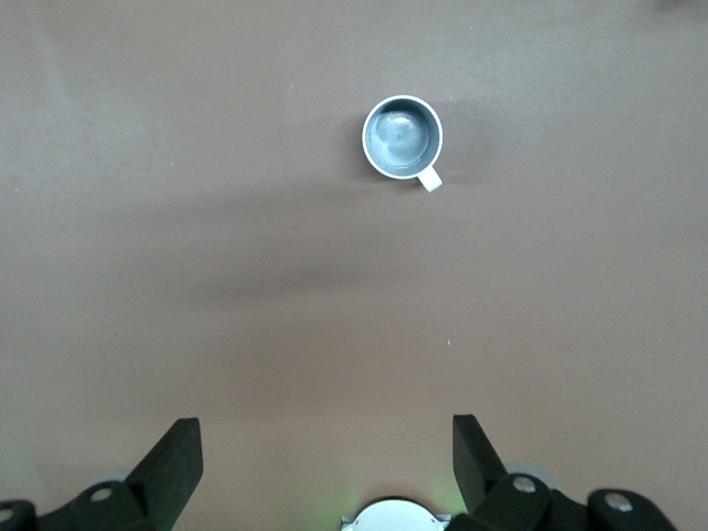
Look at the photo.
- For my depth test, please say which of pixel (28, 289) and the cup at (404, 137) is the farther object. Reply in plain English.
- Of pixel (28, 289) and the cup at (404, 137), the more distant from the viewpoint is pixel (28, 289).
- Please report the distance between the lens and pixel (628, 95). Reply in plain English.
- From where the picture was taken, pixel (628, 95) is about 0.490 m away.
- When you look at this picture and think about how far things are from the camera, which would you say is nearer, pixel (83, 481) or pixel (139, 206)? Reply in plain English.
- Of pixel (83, 481) and pixel (139, 206), the one in front from the camera's view is pixel (139, 206).
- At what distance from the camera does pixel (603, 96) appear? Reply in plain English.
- Relative to the camera, pixel (603, 96) sits at a depth of 0.492 m.
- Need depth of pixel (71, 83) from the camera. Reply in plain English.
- The depth of pixel (71, 83) is 0.538 m.
